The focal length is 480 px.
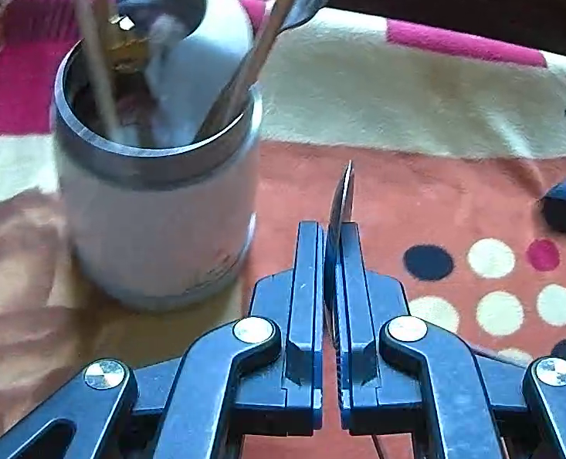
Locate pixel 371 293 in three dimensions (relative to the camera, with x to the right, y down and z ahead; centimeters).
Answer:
(1.8, 1.4, 10.0)

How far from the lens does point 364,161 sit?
1.090 ft

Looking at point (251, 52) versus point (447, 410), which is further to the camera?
point (251, 52)

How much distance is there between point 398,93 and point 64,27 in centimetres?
25.4

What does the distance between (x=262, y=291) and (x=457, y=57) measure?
31.9 cm

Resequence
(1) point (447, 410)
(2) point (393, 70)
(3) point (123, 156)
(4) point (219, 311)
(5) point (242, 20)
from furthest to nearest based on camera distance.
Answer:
1. (2) point (393, 70)
2. (4) point (219, 311)
3. (5) point (242, 20)
4. (3) point (123, 156)
5. (1) point (447, 410)

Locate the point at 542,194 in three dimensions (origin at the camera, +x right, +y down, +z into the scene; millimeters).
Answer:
(212, -21, 350)

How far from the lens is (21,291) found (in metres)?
0.245

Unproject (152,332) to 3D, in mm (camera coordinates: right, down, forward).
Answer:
(-71, 58, 250)

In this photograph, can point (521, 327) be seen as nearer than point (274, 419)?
No

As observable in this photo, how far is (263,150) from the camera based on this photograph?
0.318 metres

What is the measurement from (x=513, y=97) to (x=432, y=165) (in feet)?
0.336

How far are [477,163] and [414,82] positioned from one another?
83 millimetres

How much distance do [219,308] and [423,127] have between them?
20.4cm

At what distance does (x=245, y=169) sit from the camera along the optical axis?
0.194 metres

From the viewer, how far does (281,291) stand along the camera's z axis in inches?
4.04

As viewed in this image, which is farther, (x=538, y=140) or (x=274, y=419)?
(x=538, y=140)

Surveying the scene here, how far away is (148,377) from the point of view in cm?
8.3

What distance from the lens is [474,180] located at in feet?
1.136

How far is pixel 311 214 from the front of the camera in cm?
30.6

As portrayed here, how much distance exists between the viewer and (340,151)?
1.085 feet

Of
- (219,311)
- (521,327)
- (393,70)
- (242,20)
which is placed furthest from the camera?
(393,70)

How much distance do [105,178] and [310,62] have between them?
0.208 meters
